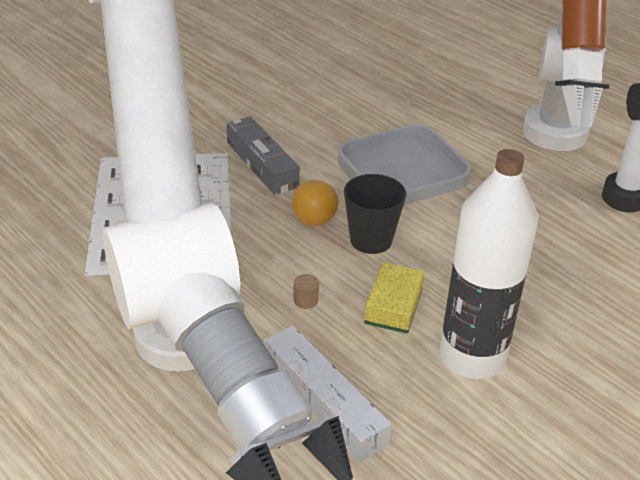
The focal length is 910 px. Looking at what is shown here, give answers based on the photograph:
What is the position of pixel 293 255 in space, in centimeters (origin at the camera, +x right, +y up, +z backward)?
(-3.9, -2.3, -133.6)

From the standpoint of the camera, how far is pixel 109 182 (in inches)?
57.65

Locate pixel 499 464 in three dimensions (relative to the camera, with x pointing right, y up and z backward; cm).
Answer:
(20.9, -26.1, -105.6)

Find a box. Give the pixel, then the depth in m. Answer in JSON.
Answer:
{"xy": [263, 155], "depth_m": 1.462}

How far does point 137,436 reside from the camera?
1073 mm

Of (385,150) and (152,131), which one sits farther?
(385,150)

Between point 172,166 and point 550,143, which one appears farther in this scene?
point 550,143

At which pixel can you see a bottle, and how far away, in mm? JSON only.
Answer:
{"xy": [489, 271], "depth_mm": 1045}

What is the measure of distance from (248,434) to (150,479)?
0.349 meters

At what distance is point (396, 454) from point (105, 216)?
0.607 metres

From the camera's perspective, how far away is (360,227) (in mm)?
1309

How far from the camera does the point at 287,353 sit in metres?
1.129

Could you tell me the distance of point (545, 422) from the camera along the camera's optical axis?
1.106 m

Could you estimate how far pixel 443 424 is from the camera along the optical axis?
3.607 ft

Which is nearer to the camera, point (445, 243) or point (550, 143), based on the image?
point (445, 243)

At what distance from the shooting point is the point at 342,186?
58.01 inches

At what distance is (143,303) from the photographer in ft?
2.521

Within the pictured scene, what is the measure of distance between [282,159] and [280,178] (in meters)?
0.038

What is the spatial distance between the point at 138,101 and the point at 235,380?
27.4 cm
